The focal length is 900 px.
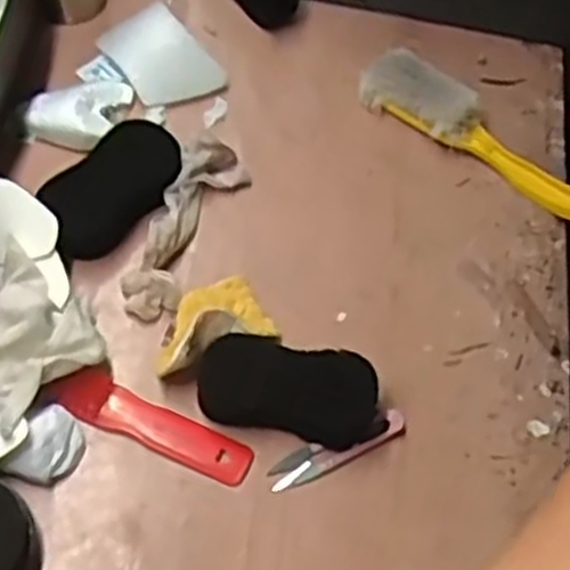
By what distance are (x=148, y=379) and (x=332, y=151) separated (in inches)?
10.22

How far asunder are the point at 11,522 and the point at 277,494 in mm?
178

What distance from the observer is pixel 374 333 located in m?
0.679

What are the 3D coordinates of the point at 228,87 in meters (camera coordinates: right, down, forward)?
(-0.048, -0.167, 0.795)

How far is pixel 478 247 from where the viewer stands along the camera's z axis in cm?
72.7

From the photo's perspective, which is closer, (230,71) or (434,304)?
(434,304)

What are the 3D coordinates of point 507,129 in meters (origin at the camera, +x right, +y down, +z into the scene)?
(0.188, -0.129, 0.777)

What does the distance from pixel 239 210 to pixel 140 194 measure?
0.080 meters

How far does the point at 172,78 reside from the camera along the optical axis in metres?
0.783

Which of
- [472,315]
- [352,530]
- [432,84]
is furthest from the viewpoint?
[432,84]

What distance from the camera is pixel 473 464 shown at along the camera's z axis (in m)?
0.634

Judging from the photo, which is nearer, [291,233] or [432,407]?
[432,407]

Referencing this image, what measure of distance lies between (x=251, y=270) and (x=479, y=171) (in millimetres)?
213

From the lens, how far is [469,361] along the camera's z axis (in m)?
0.673

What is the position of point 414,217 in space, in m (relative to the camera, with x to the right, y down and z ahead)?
(0.106, -0.054, 0.746)

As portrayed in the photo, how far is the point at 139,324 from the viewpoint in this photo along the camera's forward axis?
26.89 inches

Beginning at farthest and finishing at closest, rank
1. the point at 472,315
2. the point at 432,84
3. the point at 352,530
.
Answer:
the point at 432,84 > the point at 472,315 > the point at 352,530

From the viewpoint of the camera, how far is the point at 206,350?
64.7cm

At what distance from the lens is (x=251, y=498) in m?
0.615

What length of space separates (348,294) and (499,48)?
28.0cm

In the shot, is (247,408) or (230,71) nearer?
(247,408)

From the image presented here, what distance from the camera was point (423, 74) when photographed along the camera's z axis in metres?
0.772

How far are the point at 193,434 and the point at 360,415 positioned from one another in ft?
0.395
